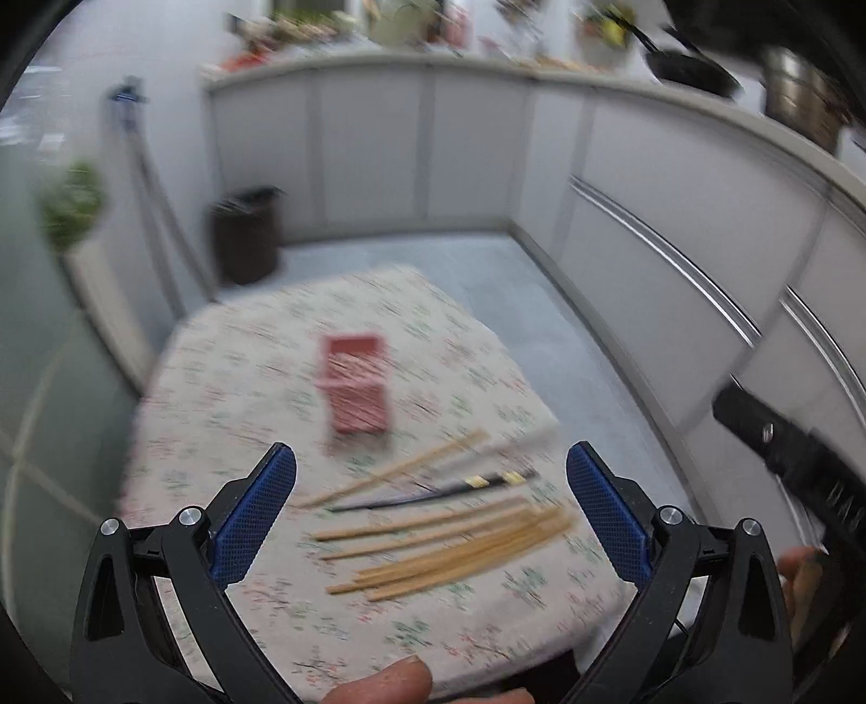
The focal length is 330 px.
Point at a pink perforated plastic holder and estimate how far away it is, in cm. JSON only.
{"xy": [353, 365], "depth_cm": 39.8}
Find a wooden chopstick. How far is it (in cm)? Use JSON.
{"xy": [476, 436], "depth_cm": 41.0}
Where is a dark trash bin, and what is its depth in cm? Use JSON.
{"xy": [244, 221], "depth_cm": 87.9}
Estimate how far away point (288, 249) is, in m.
1.238
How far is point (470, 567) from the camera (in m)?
0.295
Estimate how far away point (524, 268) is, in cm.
122.7
